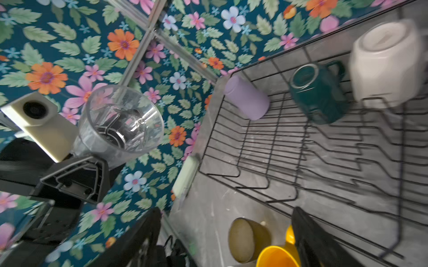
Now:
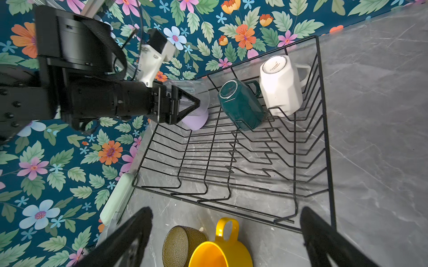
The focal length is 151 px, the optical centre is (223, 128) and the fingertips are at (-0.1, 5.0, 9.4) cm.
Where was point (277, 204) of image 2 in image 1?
[365, 220]
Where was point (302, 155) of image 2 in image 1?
[416, 165]
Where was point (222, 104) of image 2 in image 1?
[294, 94]
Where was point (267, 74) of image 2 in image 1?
[368, 52]
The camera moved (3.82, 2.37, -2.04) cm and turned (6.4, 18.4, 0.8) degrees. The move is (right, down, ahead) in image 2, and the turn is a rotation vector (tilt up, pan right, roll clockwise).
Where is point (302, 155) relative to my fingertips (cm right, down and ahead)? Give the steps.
In image 1: (416, 165)
Lens distortion: small
Without the rotation = (416, 165) rotated by (-6.4, -18.4, -0.8) degrees = (327, 169)
Disparity in x = 327 - 302 = 25 px
Pixels from centre = 327 - 223 = 104 px
Depth = (focal length * move right - pixels from centre * move ahead) / disparity = (151 * 3.82 - 104 * (-2.04)) / 25 = (576.82 - (-212.16)) / 25 = 788.98 / 25 = 31.6 cm
Right of the camera: about 16.4 cm
Down from the camera: about 5.2 cm
From the fingertips = (right, down, depth) - fingertips = (16.4, 5.2, 31.6) - (-0.1, 5.0, 9.4) = (16.5, 0.2, 22.2) cm
Between the fingers? no
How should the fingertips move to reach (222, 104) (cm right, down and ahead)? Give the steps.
In image 1: (294, 94)
Lens distortion: small
Without the rotation = (294, 94) rotated by (-6.4, -18.4, -0.8) degrees = (240, 113)
Disparity in x = 240 - 222 = 18 px
Pixels from centre = 240 - 223 = 17 px
Depth = (focal length * move right - pixels from centre * move ahead) / disparity = (151 * 3.82 - 17 * (-2.04)) / 18 = (576.82 - (-34.68)) / 18 = 611.5 / 18 = 34.0 cm
Right of the camera: about -0.3 cm
Down from the camera: about -5.1 cm
From the fingertips = (right, down, depth) - fingertips = (-0.3, -5.1, 34.0) - (-0.1, 5.0, 9.4) = (-0.2, -10.1, 24.6) cm
Between the fingers? no
